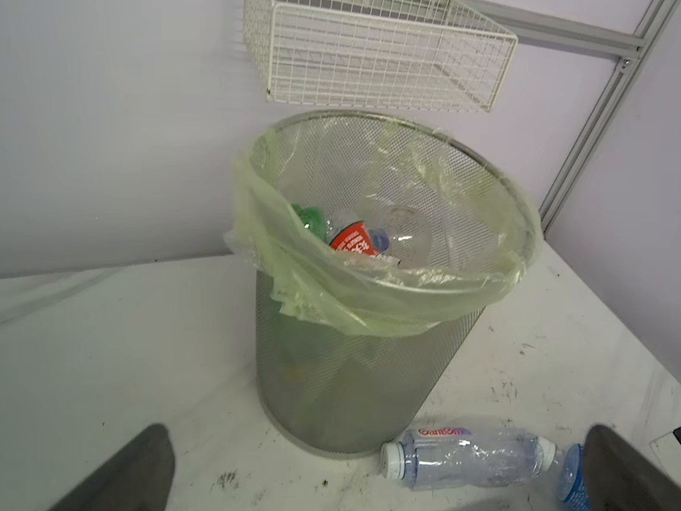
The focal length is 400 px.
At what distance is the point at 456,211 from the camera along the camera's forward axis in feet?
1.50

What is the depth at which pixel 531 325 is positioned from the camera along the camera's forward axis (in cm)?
66.7

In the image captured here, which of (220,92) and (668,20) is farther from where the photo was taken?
(668,20)

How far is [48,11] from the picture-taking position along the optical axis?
1.378 ft

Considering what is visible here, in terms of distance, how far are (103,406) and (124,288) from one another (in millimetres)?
160

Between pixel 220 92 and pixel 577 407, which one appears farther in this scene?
pixel 577 407

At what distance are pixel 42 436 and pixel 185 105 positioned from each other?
362 mm

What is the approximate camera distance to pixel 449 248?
474 mm

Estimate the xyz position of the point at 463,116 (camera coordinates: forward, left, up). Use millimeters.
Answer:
(664, -214, 226)

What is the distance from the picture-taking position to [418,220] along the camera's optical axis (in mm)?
498

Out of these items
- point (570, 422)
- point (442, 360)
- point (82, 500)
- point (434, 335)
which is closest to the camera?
point (82, 500)

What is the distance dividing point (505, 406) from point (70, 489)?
1.614 ft

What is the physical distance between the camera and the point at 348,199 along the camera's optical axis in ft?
1.67

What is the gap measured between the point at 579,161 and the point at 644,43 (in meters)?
0.23

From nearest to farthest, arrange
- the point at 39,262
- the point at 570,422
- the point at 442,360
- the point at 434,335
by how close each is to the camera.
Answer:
the point at 434,335 → the point at 442,360 → the point at 570,422 → the point at 39,262

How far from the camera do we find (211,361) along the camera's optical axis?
53.2 cm

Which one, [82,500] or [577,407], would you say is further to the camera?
[577,407]

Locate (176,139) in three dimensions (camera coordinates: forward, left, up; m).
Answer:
(0.545, 0.211, 0.145)

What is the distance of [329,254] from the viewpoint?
0.867 ft

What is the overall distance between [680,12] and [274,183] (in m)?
0.75

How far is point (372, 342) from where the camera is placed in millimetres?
323

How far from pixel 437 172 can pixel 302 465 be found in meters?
0.34

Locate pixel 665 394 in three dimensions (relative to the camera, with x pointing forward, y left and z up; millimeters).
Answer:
(613, -518, -206)
